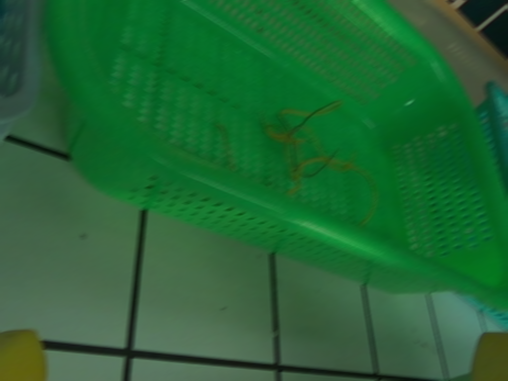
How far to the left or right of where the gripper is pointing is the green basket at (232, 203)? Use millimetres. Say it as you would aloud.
left ten millimetres
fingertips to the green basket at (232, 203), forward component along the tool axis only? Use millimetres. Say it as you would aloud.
ninety-one millimetres
